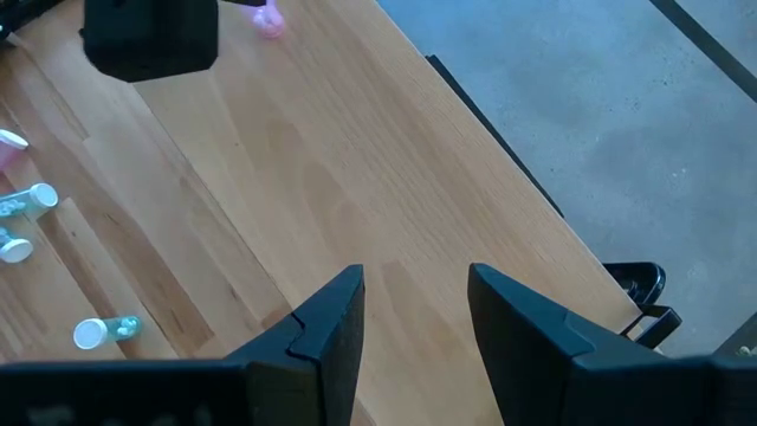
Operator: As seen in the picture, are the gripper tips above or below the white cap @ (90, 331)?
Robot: above
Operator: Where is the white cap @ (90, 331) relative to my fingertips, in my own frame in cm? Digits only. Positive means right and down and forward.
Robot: [-28, +17, +19]
